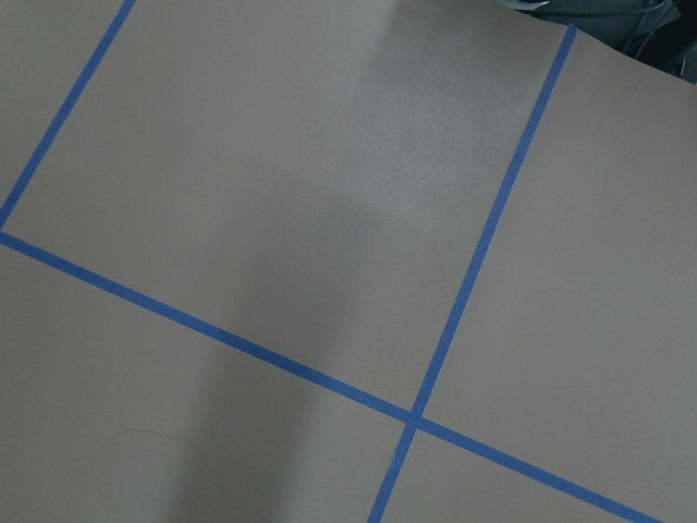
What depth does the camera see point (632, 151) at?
approximately 47.9 centimetres
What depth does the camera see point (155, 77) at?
approximately 46.9 centimetres
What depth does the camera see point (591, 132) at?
approximately 48.0 centimetres
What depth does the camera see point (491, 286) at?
approximately 45.2 centimetres
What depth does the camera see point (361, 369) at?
approximately 43.6 centimetres
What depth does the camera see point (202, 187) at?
approximately 45.5 centimetres
